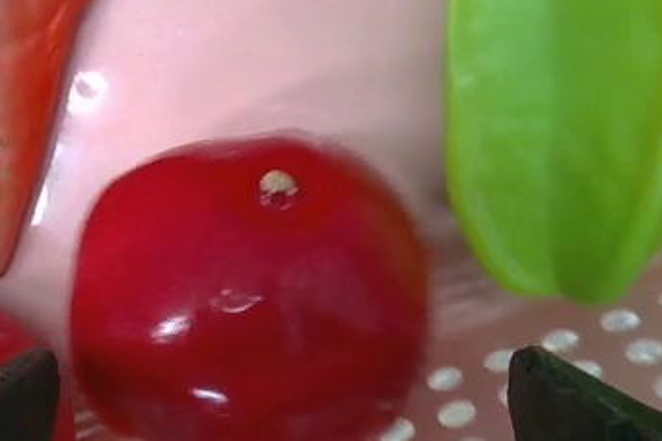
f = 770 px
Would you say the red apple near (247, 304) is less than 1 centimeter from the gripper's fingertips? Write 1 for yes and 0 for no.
0

